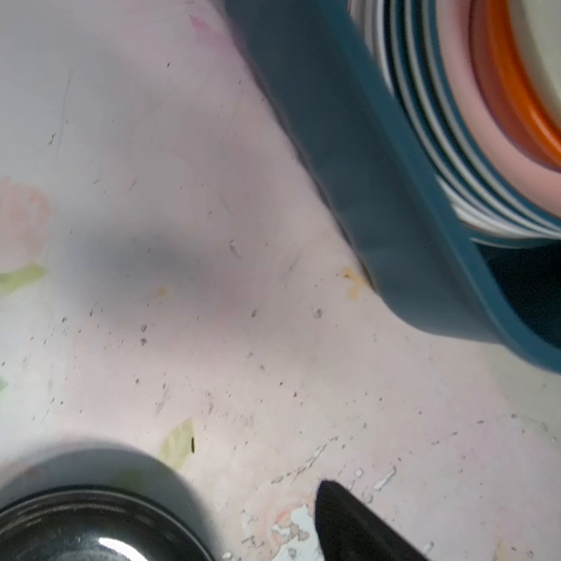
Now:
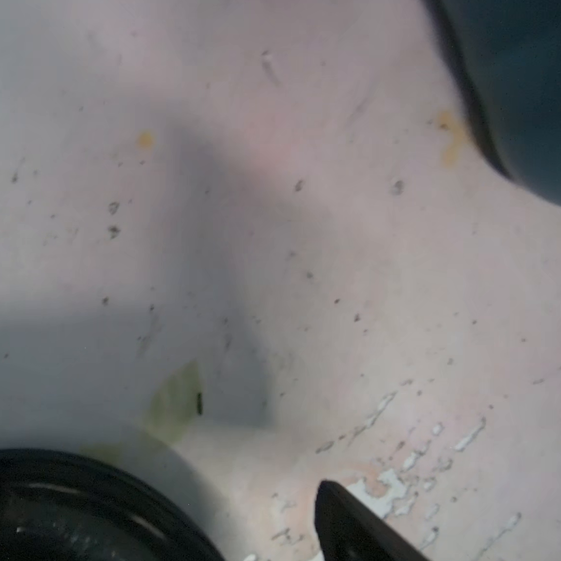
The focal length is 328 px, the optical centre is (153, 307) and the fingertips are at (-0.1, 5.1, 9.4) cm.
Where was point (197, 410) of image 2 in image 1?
[191, 449]
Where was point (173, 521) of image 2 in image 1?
[175, 521]
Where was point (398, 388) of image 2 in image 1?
[328, 442]
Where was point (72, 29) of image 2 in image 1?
[124, 237]
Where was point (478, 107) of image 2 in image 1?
[365, 269]
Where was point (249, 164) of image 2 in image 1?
[223, 302]
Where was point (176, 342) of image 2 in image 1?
[179, 406]
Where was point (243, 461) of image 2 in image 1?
[222, 486]
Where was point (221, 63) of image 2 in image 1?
[205, 248]
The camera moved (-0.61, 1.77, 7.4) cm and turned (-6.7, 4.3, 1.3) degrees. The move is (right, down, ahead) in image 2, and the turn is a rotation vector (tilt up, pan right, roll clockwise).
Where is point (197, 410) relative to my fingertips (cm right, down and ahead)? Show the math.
In image 1: (191, 449)
Lens distortion: small
With the camera's turn undone = (191, 449) rotated by (6.7, -4.3, -1.3) degrees = (168, 404)
Disparity in x = 168 - 197 = -29 px
Pixels from centre = 168 - 153 = 15 px
Depth = (focal length * move right - pixels from centre * move ahead) / disparity = (328 * (-0.61) - 15 * 7.4) / (-29) = (-200.08 - 111) / (-29) = -311.08 / (-29) = 10.7 cm
Right of the camera: about 1.4 cm
Down from the camera: about 3.1 cm
Offset = (right, down, depth) - fingertips = (1.4, 3.1, 10.7) - (-0.1, 5.1, 9.4) = (1.5, -2.0, 1.3) cm
Between the fingers? no
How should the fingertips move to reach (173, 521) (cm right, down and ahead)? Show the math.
In image 1: (175, 521)
Lens distortion: small, but non-square pixels can throw off triangulation
Depth by eye: about 10.5 cm
Right of the camera: about 0.7 cm
Down from the camera: about 6.4 cm
Offset = (right, down, depth) - fingertips = (0.7, 6.4, 10.5) - (-0.1, 5.1, 9.4) = (0.8, 1.3, 1.1) cm
Between the fingers? maybe
